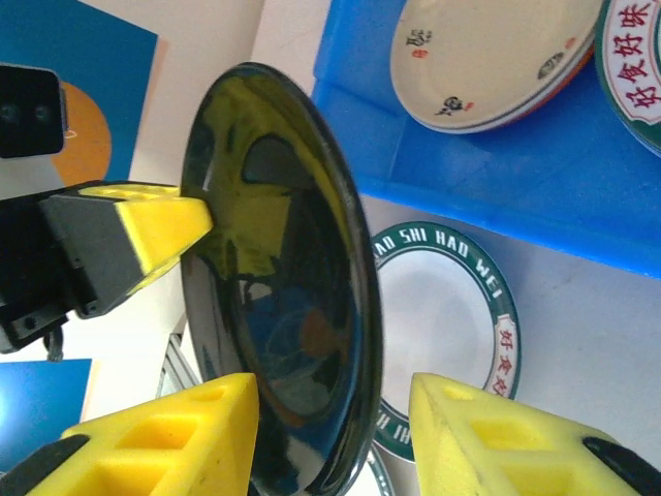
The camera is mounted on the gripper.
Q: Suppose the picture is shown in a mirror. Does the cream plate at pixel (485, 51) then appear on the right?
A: no
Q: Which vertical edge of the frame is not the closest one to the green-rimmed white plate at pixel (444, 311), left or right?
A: left
